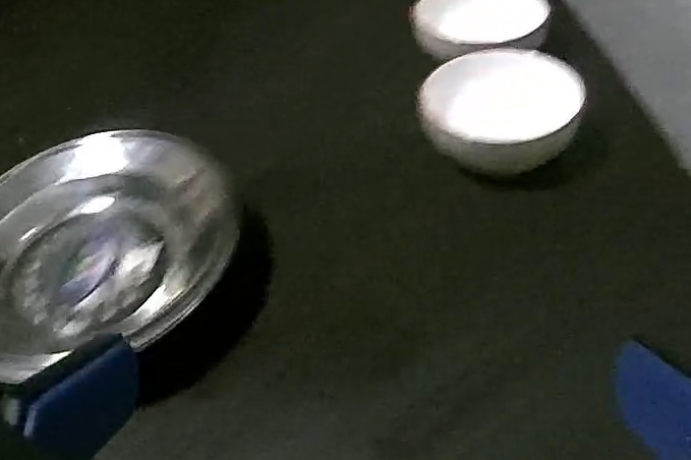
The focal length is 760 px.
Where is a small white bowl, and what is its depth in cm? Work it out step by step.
Location: (500, 111)
Edges: (419, 112), (581, 112)
Size in pixels = 581 − 419 = 162 px
Real size ≈ 8.5 cm
Depth = focal length × real size ÷ size in pixels = 760 × 8.5 ÷ 162 = 39.9 cm
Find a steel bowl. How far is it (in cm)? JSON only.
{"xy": [110, 231], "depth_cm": 37.9}
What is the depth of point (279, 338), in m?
0.33
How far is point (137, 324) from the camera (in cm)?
30.9
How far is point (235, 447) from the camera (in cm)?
28.5
